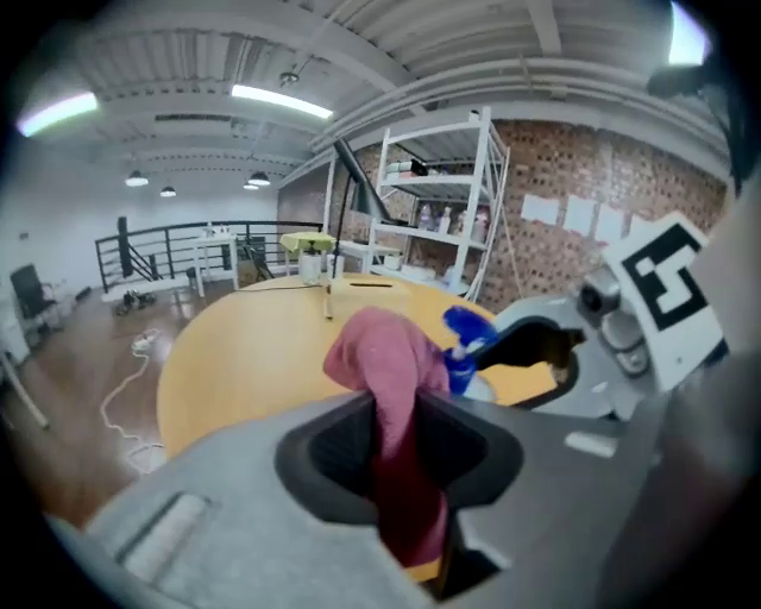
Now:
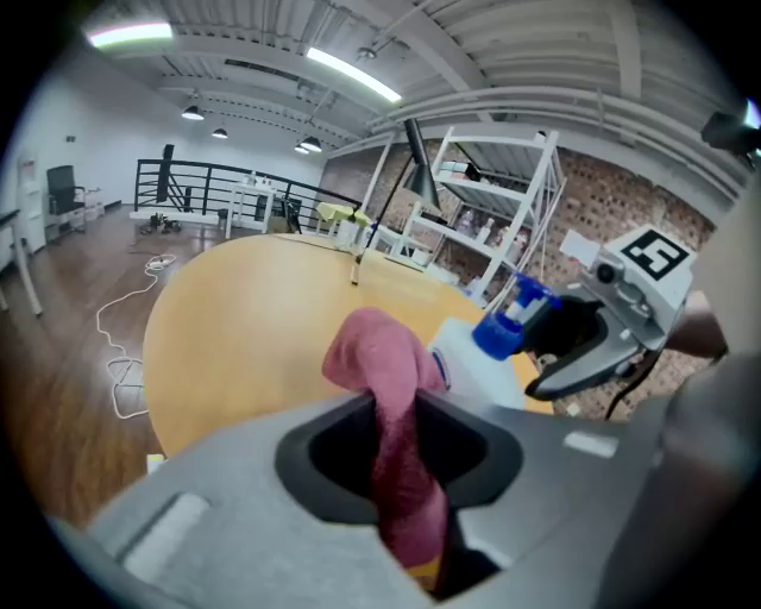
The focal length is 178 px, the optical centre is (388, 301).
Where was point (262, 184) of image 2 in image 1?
[220, 234]
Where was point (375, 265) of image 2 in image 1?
[344, 296]
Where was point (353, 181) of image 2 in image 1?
[309, 204]
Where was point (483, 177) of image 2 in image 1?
[430, 169]
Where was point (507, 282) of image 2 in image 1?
[480, 261]
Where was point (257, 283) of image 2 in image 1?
[238, 349]
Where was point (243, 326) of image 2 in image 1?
[237, 397]
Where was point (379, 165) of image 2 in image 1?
[330, 183]
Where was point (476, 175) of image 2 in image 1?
[422, 169]
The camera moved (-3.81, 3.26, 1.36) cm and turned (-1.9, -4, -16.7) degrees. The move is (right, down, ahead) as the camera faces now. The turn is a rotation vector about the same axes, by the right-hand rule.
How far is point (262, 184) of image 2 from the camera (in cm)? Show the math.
In image 1: (220, 234)
Lens distortion: too large to triangulate
Depth by eye ≈ 183.6 cm
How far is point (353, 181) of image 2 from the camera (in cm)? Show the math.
In image 1: (309, 204)
Lens distortion: too large to triangulate
Depth by eye ≈ 383.1 cm
